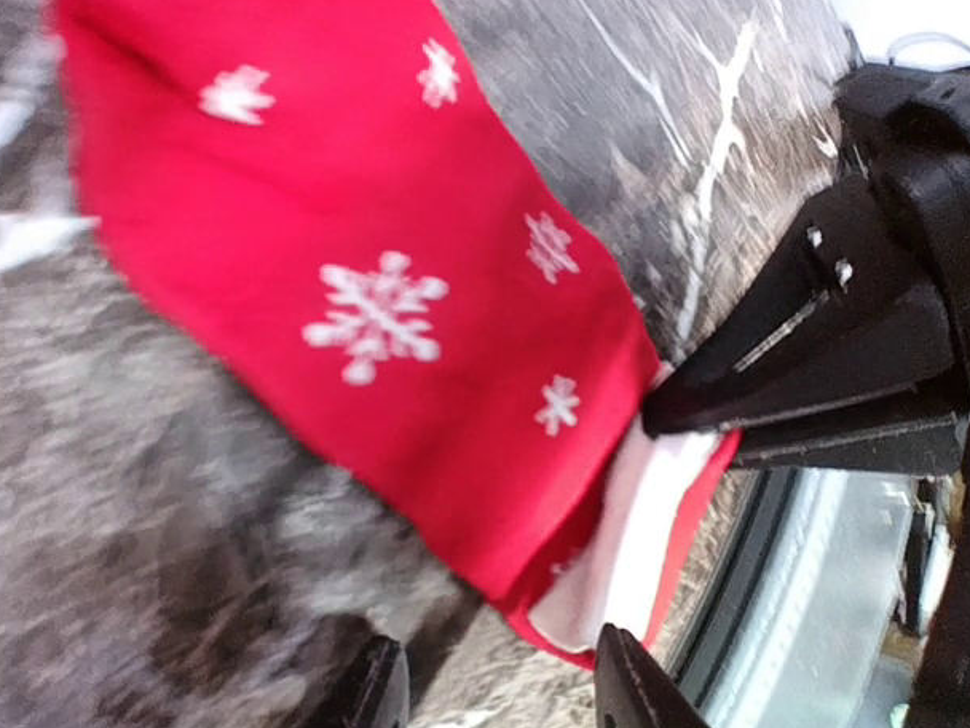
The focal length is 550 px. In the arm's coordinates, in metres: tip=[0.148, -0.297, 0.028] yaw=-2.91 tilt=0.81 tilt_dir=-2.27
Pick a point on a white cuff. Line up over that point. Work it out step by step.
White cuff: pixel (623, 524)
Where the gripper would land: (438, 618)
Error right in the picture ≈ 0.034 m
Error up in the picture ≈ 0.018 m
Picture right, in the arm's axes = (cos(yaw), sin(yaw)) = (cos(-2.91), sin(-2.91)) = (-0.973, -0.230)
Picture up, in the arm's axes = (-sin(yaw), cos(yaw)) = (0.230, -0.973)
Move = error right * picture right + error up * picture up = 0.034 * (-0.973, -0.230) + 0.018 * (0.230, -0.973) = (-0.029, -0.025) m
Goal = tip + move = (0.148, -0.297) + (-0.029, -0.025) = (0.119, -0.322) m
Length of the move = sqrt((-0.029)^2 + (-0.025)^2) = 0.038 m
Lined up to begin with (within 0.02 m)? 0.038 >= 0.02, so no
